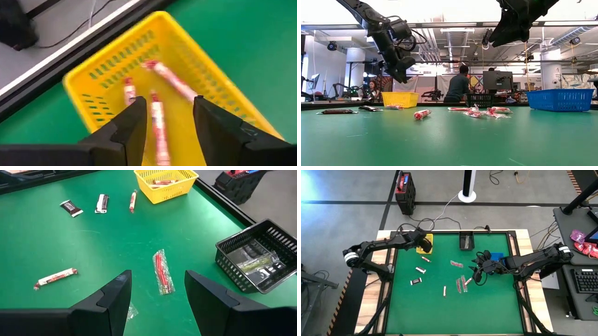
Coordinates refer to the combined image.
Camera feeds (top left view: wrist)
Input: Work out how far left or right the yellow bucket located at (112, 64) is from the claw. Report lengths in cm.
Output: left 5.2
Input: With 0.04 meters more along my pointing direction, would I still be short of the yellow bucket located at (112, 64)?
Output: Yes.
